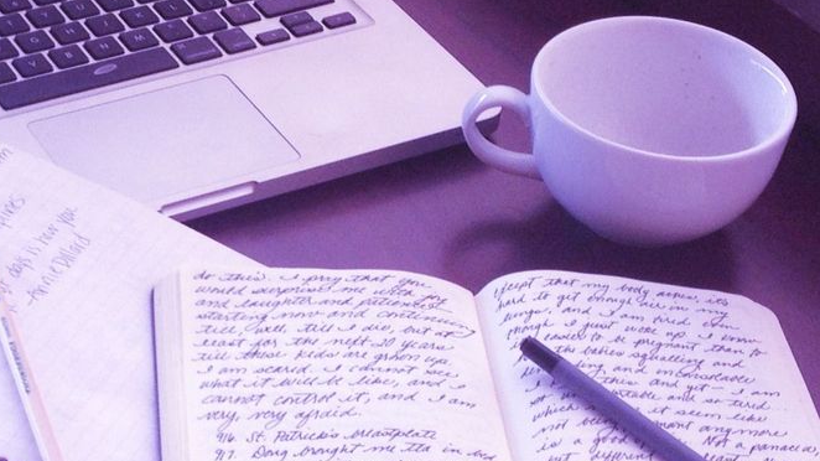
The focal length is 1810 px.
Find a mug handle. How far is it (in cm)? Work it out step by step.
Pixel: (491, 148)
Opposite edges: (484, 88), (513, 174)
Apparent size = √((513 − 484)² + (174 − 88)²) = 91 px
True size ≈ 4.0 cm
Depth = focal length × true size ÷ apparent size = 1810 × 4.0 ÷ 91 = 79.6 cm
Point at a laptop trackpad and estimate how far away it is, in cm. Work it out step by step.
Pixel: (166, 140)
Opposite edges: (40, 143), (283, 138)
Apparent size = √((283 − 40)² + (143 − 138)²) = 243 px
True size ≈ 10.9 cm
Depth = focal length × true size ÷ apparent size = 1810 × 10.9 ÷ 243 = 81.2 cm
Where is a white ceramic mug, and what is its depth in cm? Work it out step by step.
Pixel: (645, 125)
Opposite edges: (462, 123), (789, 130)
Apparent size = √((789 − 462)² + (130 − 123)²) = 327 px
True size ≈ 14.5 cm
Depth = focal length × true size ÷ apparent size = 1810 × 14.5 ÷ 327 = 80.3 cm
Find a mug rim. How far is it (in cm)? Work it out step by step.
Pixel: (669, 156)
Opposite edges: (533, 67), (795, 112)
Apparent size = √((795 − 533)² + (112 − 67)²) = 266 px
True size ≈ 11.3 cm
Depth = focal length × true size ÷ apparent size = 1810 × 11.3 ÷ 266 = 76.9 cm
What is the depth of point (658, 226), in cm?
77.3
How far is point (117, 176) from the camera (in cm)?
79.5
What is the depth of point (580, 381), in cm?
71.0
